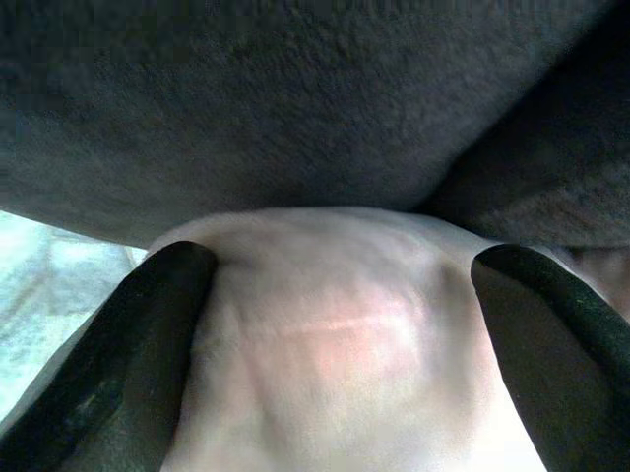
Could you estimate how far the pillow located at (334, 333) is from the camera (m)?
That's 0.081m.
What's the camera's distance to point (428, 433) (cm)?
Close to 8.6cm.
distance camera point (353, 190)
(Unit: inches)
Somewhere near 4.9in.
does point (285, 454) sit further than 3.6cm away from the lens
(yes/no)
yes
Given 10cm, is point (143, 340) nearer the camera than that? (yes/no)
yes
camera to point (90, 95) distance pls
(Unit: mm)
I'd estimate 81mm.
